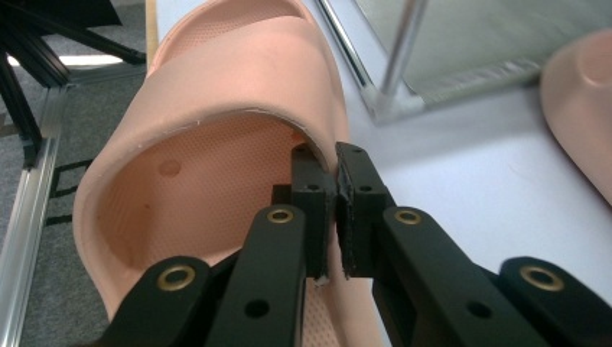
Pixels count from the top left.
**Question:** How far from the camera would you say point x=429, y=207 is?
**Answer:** 0.187 m

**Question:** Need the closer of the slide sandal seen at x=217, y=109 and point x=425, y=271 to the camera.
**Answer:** Point x=425, y=271

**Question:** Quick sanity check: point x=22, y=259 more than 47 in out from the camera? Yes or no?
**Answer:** No

